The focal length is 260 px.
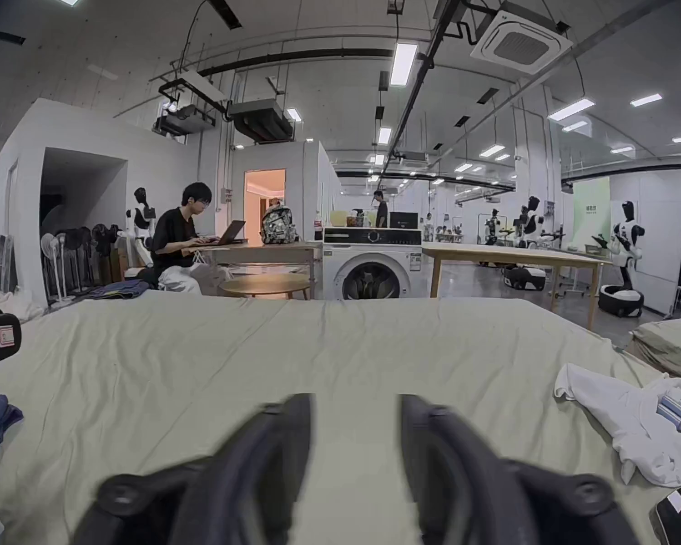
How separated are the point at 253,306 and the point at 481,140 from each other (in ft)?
29.885

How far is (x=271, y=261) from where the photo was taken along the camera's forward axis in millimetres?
1708

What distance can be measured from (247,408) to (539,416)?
0.474 metres

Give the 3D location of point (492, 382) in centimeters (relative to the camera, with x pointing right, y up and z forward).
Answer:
(28.8, -20.7, 40.5)

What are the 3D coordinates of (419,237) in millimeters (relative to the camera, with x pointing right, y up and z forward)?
(465, 211, 1481)

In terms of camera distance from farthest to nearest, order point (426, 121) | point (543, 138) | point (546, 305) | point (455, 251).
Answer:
1. point (426, 121)
2. point (543, 138)
3. point (546, 305)
4. point (455, 251)

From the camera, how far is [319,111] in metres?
7.886

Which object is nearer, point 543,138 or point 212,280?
point 212,280

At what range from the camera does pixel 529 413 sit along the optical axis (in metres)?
0.300

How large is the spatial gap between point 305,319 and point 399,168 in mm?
8714

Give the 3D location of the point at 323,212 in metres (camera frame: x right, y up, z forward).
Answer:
(-0.491, 1.669, 7.122)

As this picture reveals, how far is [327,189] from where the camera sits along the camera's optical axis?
753.3 centimetres

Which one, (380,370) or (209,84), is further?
(209,84)

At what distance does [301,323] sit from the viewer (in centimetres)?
73.6

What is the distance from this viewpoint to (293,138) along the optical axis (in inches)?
249.67

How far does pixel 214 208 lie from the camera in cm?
566.0

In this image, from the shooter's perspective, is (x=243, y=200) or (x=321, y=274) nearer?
(x=321, y=274)

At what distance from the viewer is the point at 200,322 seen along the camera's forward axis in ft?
2.336

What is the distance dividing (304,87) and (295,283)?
723.8cm

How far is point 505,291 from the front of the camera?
3.698 m

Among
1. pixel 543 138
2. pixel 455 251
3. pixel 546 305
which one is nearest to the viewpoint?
pixel 455 251

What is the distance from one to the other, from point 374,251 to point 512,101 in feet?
21.059

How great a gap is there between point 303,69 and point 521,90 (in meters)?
5.418
